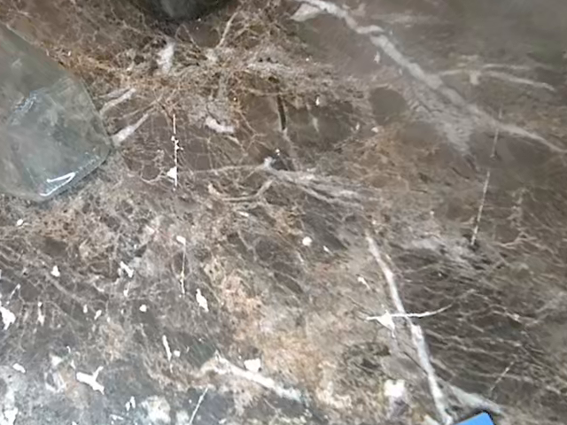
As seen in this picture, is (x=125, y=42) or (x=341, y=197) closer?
(x=341, y=197)

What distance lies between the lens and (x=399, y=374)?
0.274 metres

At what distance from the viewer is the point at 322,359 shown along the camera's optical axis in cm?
27.9

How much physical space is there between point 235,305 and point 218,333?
1.5cm

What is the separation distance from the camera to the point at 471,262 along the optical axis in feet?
0.900

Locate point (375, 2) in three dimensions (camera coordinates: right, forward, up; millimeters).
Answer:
(42, 289, 96)

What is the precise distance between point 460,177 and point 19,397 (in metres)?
0.235

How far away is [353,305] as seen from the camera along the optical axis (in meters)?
0.279

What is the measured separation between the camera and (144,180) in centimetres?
29.7

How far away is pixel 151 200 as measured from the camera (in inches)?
11.62

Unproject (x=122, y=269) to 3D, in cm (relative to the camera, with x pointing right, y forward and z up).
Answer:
(-8.2, 29.4, -2.6)

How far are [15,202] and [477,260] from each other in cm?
22.9

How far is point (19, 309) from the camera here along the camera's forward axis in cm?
29.9

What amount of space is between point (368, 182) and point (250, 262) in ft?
0.213

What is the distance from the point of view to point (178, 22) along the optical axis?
298 millimetres

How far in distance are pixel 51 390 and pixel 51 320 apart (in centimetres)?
3.2

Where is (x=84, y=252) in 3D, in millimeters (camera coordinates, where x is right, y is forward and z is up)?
(-103, 297, -19)

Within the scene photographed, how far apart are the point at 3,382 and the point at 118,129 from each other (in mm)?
134

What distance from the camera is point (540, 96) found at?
0.276 m
